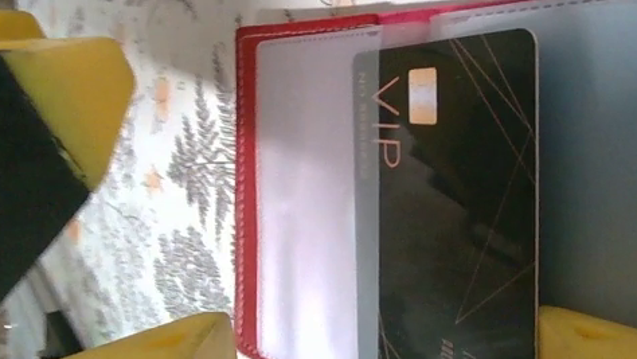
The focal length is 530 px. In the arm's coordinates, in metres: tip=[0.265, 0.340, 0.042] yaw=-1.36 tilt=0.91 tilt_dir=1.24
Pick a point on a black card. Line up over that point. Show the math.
Black card: at (457, 242)
Where the gripper would land: (439, 312)
Error right in the picture ≈ 0.005 m
Error up in the picture ≈ 0.015 m
Picture right, in the arm's axes = (cos(yaw), sin(yaw)) = (cos(-1.36), sin(-1.36)) = (0.209, -0.978)
Picture up, in the arm's axes = (-sin(yaw), cos(yaw)) = (0.978, 0.209)
Move = error right × picture right + error up × picture up = 0.005 × (0.209, -0.978) + 0.015 × (0.978, 0.209) = (0.016, -0.002) m
New position = tip + move = (0.265, 0.340) + (0.016, -0.002) = (0.281, 0.338) m
Distance to move = √(0.016² + (-0.002)²) = 0.016 m
Lined up already (within 0.02 m)? 0.016 < 0.02, so yes
